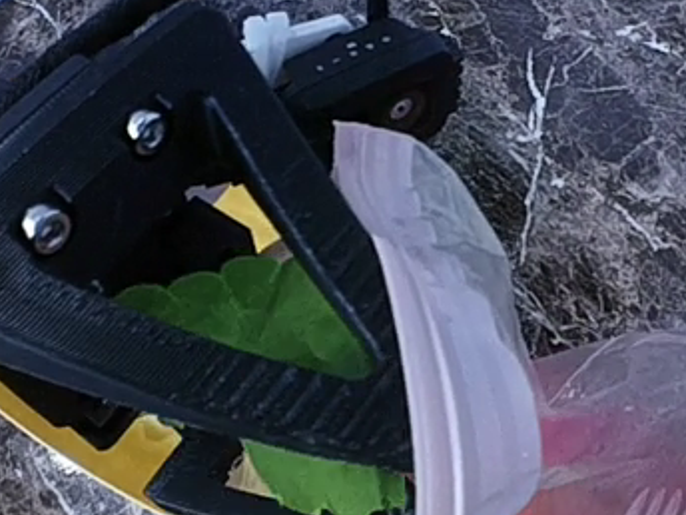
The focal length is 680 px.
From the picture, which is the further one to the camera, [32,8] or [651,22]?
[32,8]

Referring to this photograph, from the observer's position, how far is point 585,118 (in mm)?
448

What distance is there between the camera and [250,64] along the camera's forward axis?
0.102 metres

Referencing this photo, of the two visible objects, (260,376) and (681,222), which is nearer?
(260,376)

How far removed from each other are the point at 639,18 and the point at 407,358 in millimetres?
478

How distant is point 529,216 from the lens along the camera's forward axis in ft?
1.421

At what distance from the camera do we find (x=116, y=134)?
95mm

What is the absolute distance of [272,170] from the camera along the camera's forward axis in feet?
0.319

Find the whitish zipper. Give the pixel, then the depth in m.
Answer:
(451, 390), 0.086 m

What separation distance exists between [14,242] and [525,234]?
1.247 feet

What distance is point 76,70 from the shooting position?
0.096m

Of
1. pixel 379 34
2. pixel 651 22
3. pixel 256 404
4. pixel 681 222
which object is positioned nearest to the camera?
pixel 256 404

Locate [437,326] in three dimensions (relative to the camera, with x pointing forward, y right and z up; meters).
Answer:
(0.091, 0.013, -0.009)

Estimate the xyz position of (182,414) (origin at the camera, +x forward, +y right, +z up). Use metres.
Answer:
(0.084, -0.020, -0.020)

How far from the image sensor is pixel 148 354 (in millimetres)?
84

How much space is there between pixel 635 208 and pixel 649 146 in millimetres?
49

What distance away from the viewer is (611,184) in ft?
1.398

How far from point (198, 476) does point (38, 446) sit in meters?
0.341
